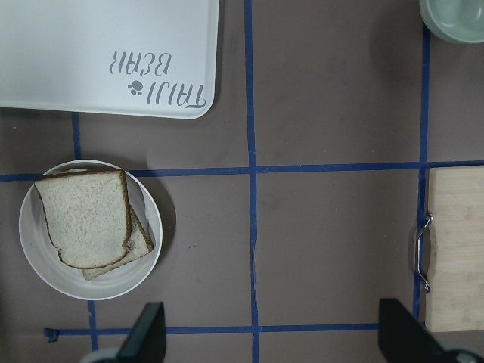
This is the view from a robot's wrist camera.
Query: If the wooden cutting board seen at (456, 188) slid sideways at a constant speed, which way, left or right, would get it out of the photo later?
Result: left
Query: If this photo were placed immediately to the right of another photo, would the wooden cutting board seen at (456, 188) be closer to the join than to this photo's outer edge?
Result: no
